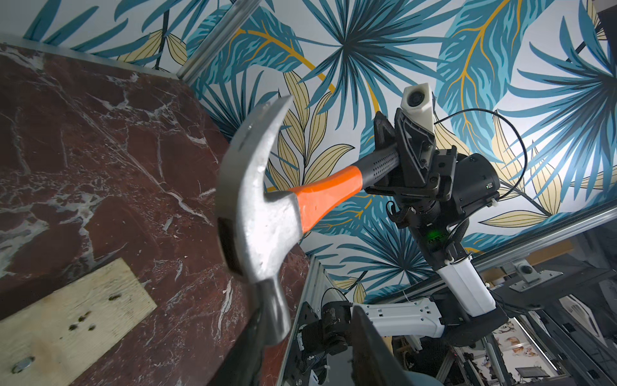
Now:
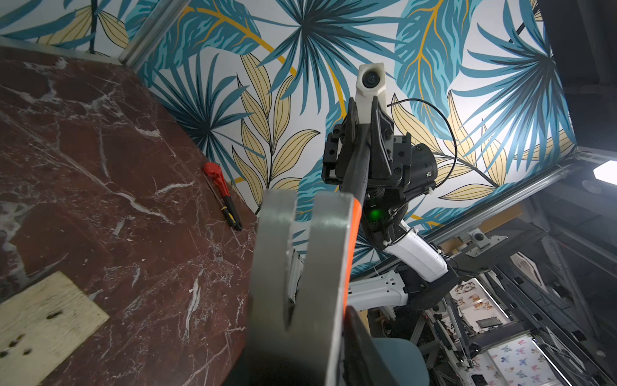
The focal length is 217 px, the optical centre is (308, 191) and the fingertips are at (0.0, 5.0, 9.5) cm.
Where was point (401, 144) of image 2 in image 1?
[445, 156]
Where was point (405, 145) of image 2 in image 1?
[448, 157]
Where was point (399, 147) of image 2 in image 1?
[441, 158]
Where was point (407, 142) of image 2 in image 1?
[451, 155]
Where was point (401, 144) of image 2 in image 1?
[444, 156]
